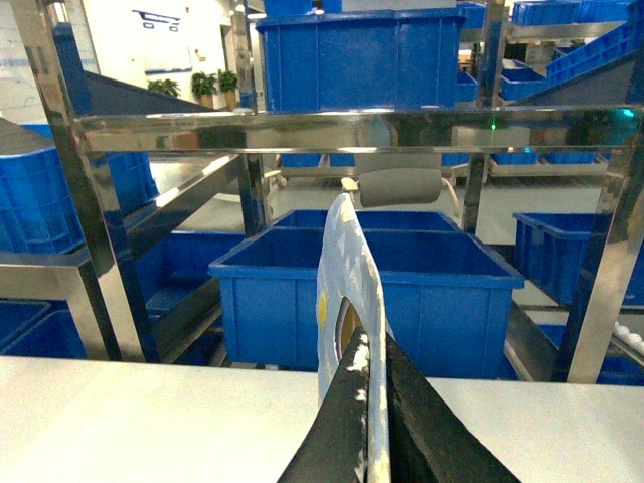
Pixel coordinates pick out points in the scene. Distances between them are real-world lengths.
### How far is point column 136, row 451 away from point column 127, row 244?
27.5 centimeters.

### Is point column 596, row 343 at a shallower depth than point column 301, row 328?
Yes.

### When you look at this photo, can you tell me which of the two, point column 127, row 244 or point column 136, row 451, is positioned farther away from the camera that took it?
Point column 127, row 244.

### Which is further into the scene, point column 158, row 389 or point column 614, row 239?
Point column 158, row 389.

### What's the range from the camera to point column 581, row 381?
54.4 centimeters.

